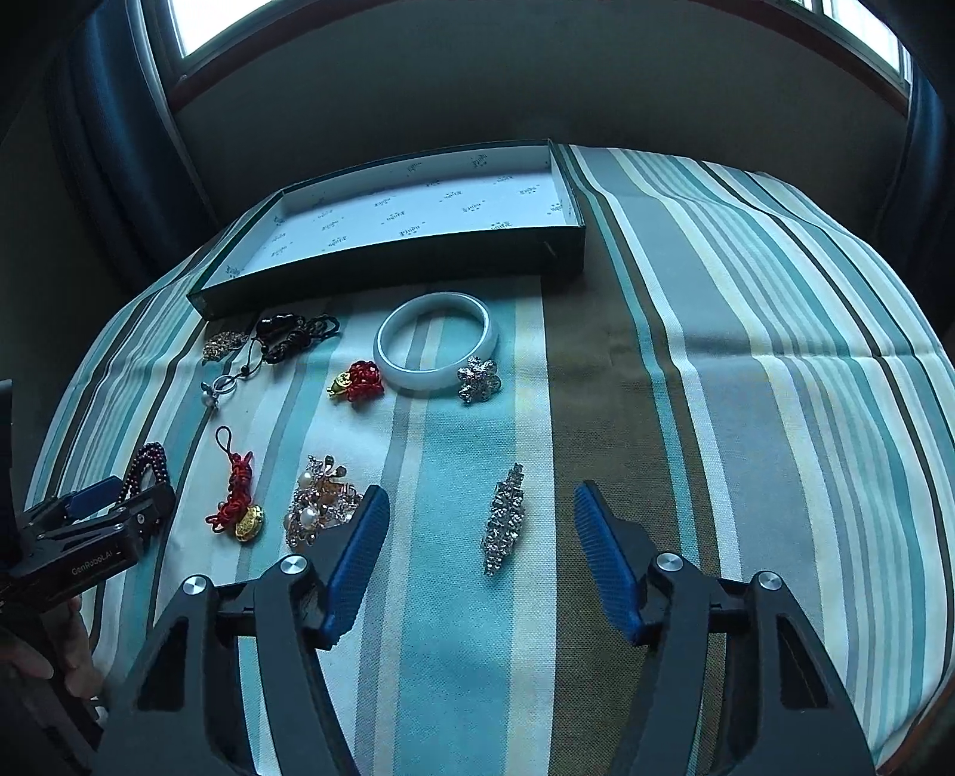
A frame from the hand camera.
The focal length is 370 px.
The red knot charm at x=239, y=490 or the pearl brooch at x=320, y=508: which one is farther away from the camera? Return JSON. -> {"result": "red knot charm"}
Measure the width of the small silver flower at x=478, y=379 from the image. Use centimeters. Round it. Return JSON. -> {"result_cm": 2}
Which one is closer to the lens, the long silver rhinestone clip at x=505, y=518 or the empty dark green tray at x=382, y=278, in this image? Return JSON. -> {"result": "long silver rhinestone clip"}
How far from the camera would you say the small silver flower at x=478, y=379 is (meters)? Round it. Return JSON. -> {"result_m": 0.17}
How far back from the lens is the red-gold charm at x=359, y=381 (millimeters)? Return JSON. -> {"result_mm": 180}
